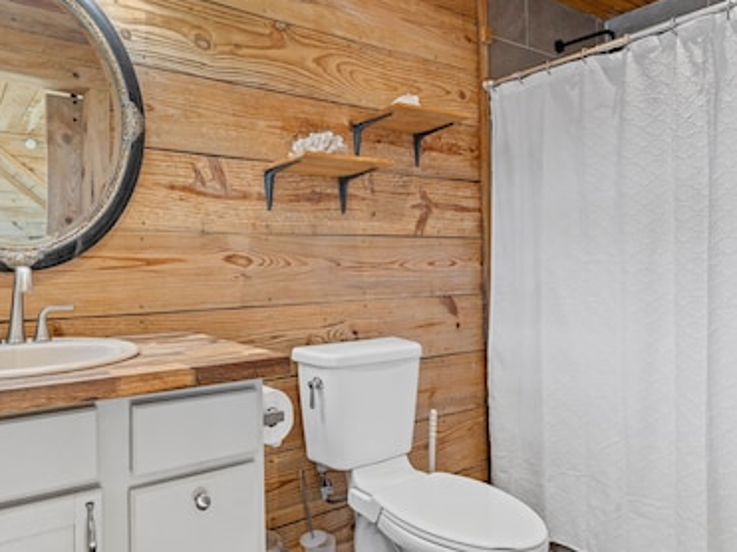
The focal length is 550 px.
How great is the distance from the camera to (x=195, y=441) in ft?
3.23

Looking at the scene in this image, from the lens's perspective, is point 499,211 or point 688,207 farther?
point 499,211

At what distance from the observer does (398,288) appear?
2.05m

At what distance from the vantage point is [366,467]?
165 cm

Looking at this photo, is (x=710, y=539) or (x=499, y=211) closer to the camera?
(x=710, y=539)

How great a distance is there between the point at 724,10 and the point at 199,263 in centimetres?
168

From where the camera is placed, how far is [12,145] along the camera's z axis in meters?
1.23

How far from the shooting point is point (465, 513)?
144cm

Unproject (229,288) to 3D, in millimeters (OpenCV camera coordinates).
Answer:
(-425, 39, 1598)

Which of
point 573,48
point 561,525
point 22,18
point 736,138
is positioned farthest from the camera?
point 573,48

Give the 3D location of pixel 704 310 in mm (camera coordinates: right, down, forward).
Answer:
(991, 105, 1799)

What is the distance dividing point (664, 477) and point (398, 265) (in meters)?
1.09

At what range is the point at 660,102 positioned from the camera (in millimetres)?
1887

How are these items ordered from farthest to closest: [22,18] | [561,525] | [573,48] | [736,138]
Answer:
[573,48] > [561,525] > [736,138] > [22,18]

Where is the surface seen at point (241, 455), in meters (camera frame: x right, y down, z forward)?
(-0.26, 0.35, 1.05)

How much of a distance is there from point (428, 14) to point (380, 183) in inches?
28.1

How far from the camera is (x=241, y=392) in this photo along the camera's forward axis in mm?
1053

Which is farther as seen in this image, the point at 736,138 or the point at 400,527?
the point at 736,138

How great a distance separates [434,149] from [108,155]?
4.12 feet

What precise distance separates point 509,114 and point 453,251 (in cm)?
59

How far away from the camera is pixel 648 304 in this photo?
1921 millimetres

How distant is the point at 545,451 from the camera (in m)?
2.15

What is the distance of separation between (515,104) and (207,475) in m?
1.85
